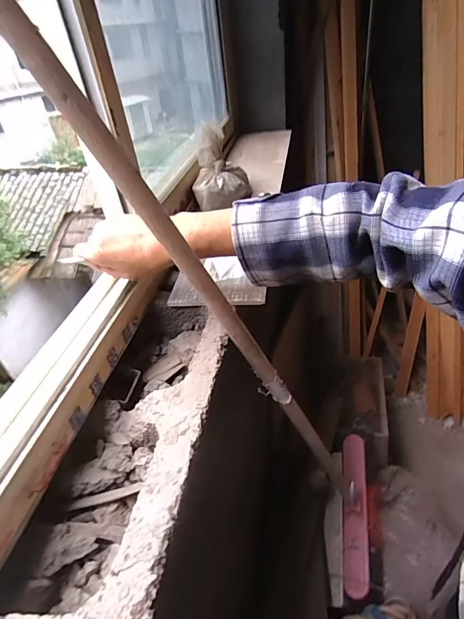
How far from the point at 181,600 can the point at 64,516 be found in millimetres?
418

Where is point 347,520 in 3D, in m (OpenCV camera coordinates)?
(0.254, 0.456, 0.791)

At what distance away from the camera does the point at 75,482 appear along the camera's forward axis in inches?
13.90

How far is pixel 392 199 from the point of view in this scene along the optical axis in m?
0.31

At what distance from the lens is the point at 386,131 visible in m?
1.69

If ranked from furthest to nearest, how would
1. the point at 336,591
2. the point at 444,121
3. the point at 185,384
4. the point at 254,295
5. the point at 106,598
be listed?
the point at 444,121
the point at 336,591
the point at 254,295
the point at 185,384
the point at 106,598

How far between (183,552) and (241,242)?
0.59 metres

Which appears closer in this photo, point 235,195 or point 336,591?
point 235,195

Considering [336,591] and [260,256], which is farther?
[336,591]

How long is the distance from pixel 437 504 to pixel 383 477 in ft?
0.66

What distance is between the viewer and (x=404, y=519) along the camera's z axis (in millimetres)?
910

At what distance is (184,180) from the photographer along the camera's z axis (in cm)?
65.7

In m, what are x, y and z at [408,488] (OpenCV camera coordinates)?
(0.504, 0.503, 1.009)

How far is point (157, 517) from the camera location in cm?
28.6

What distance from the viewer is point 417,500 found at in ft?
3.22

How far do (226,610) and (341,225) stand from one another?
0.66m

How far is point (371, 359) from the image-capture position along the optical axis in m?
1.40

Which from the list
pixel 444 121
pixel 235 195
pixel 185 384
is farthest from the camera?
pixel 444 121

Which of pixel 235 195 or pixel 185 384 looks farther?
pixel 235 195

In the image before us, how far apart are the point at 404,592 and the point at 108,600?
0.82 meters

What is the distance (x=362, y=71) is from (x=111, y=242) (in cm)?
126.2

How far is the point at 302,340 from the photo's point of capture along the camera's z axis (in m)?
1.41

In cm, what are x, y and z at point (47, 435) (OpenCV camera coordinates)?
(-15.2, 10.4, 33.1)
